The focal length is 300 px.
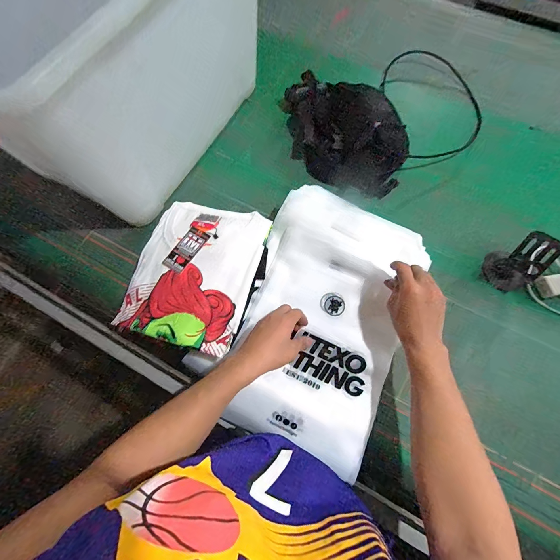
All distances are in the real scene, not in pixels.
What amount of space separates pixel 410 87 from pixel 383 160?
28.1 cm

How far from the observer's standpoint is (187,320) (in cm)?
49.4

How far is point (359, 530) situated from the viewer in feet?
0.96

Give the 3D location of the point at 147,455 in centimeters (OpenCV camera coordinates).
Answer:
(-15.4, 20.5, 34.7)

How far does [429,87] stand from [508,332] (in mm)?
626

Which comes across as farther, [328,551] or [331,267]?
[331,267]

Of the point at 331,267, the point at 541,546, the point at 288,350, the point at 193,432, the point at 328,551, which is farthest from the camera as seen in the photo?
the point at 541,546

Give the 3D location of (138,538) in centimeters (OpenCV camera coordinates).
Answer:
(-9.9, 18.1, 20.8)

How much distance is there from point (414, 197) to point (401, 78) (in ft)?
1.13

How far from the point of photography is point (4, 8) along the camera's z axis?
0.66 metres

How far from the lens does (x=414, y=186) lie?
0.67 metres

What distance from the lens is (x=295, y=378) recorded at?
1.654ft

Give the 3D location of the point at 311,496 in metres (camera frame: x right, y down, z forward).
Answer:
(0.037, 0.255, 0.350)

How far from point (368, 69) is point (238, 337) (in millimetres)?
832

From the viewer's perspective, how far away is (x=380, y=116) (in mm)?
650

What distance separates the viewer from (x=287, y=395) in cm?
49.5

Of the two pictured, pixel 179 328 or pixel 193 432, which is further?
pixel 179 328

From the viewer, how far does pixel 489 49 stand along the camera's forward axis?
0.81 metres

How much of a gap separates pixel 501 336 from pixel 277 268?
1.380ft

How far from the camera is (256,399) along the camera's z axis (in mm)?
493

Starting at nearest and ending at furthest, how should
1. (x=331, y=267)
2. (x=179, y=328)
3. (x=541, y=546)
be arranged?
(x=179, y=328) < (x=331, y=267) < (x=541, y=546)

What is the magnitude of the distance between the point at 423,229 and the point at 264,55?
580 mm

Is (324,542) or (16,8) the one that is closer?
(324,542)
